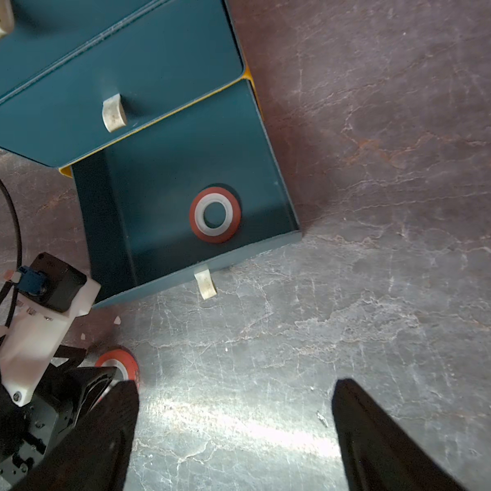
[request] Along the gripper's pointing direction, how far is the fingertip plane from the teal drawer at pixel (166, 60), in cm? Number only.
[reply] 14.4
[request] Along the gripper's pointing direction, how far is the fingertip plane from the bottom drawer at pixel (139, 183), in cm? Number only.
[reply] 24.1
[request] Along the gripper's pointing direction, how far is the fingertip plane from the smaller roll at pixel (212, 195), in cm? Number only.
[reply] 20.5
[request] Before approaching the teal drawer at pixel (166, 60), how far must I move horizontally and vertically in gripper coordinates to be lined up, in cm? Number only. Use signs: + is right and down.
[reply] (-4.3, -10.5)
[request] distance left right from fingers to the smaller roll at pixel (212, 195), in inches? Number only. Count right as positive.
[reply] -0.8
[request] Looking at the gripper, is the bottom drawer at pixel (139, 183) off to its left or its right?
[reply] left
